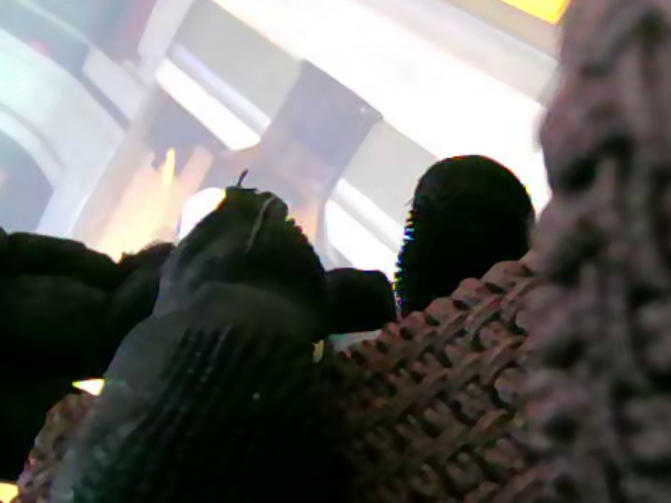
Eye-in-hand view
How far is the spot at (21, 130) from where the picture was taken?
~97.9 cm
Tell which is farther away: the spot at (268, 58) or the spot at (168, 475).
the spot at (268, 58)
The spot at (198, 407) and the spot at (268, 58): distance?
~65.9 cm
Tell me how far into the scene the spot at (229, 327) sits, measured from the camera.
~8.5 cm
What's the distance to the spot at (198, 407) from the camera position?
~7.5 cm
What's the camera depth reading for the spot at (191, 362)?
~8.0 cm
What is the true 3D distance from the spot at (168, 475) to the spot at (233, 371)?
~1.3 cm
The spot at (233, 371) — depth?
~7.9 cm
